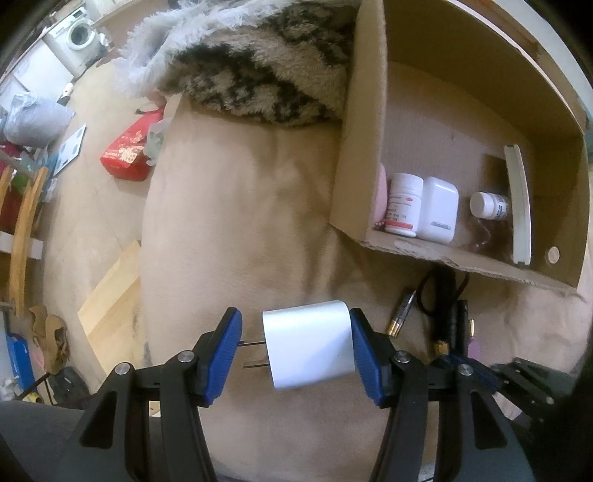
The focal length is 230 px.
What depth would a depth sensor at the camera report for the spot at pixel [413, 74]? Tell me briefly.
It's about 14.9 cm away.
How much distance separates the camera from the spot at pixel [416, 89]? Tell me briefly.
Somewhere near 15.3 cm.
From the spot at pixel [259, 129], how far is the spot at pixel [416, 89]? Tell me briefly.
Best guess: 15.8 cm.
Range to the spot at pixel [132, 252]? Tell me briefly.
The depth is 49.3 cm.
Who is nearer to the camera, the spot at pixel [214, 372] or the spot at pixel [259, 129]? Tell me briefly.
The closer one is the spot at pixel [214, 372].
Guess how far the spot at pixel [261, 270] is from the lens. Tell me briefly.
It's 16.2 cm away.
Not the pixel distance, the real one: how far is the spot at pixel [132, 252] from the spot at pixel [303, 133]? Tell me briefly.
Around 54.4 cm.
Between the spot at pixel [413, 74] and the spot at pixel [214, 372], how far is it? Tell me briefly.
That's roughly 27.4 cm.
